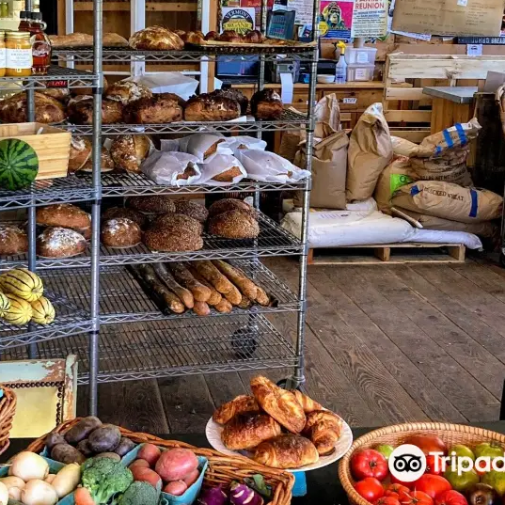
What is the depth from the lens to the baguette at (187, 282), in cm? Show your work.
Edges: (168, 263), (209, 300)
Actual span across the line of sight ≈ 23.2 cm
Span in pixels = √((209 − 168)² + (300 − 263)²) = 55 px
Focal length ≈ 870 px
Depth = focal length × actual span ÷ span in pixels = 870 × 23.2 ÷ 55 = 367.0 cm
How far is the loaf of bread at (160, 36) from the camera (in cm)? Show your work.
Edges: (129, 40), (183, 41)
Actual span across the line of sight ≈ 22.5 cm
Span in pixels = √((183 − 129)² + (41 − 40)²) = 54 px
Depth = focal length × actual span ÷ span in pixels = 870 × 22.5 ÷ 54 = 362.5 cm
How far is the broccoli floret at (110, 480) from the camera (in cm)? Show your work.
Edges: (91, 495), (126, 465)
Actual span across the line of sight ≈ 8.2 cm
Span in pixels = √((126 − 91)² + (495 − 465)²) = 46 px
Depth = focal length × actual span ÷ span in pixels = 870 × 8.2 ÷ 46 = 155.1 cm
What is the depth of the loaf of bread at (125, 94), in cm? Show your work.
Edges: (103, 93), (152, 94)
Actual span across the line of sight ≈ 20.9 cm
Span in pixels = √((152 − 103)² + (94 − 93)²) = 49 px
Depth = focal length × actual span ÷ span in pixels = 870 × 20.9 ÷ 49 = 371.1 cm
